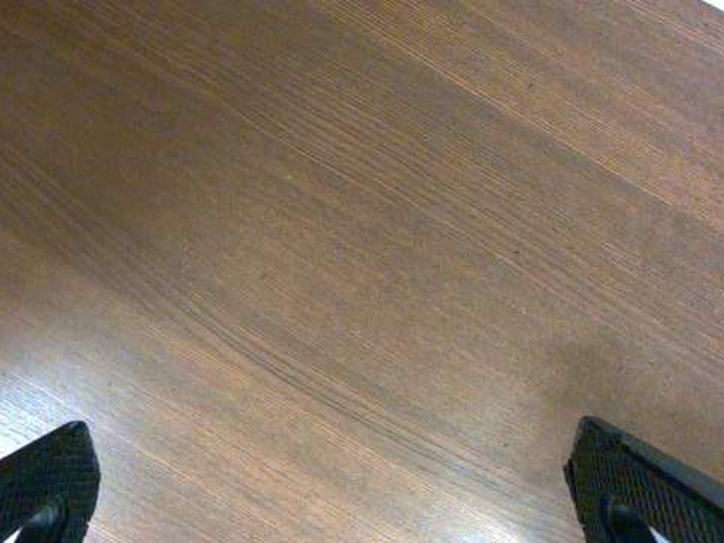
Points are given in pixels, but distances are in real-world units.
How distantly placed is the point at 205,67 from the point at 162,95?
0.138 feet

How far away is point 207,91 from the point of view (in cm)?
38.7

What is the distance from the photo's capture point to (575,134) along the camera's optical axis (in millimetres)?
390

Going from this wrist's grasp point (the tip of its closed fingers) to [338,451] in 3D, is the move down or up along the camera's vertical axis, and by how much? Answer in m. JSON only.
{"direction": "down", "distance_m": 0.108}

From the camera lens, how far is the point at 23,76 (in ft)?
1.261

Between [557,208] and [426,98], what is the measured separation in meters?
0.134

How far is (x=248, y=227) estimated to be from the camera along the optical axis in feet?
1.264

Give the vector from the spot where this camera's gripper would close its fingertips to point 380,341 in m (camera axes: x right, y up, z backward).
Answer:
(0.020, -0.021, -0.290)

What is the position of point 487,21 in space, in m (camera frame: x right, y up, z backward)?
(0.099, 0.197, -0.390)

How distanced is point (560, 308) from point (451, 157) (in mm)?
145

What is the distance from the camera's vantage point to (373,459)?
1.262 ft

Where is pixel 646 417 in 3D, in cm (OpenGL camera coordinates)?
(22.0, -11.3, -38.8)

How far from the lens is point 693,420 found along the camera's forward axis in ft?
1.274

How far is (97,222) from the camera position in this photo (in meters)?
0.384

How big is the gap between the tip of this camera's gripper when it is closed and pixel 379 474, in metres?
0.316

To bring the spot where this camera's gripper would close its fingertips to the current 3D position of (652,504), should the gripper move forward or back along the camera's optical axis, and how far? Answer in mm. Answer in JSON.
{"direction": "back", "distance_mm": 21}

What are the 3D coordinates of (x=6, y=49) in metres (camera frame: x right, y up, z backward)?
(-0.292, 0.183, -0.385)

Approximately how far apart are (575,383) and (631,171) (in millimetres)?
171

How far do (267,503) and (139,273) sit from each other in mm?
209

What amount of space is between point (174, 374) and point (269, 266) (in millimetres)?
115

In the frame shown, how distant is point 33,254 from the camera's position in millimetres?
382

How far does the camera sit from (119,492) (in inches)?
15.02
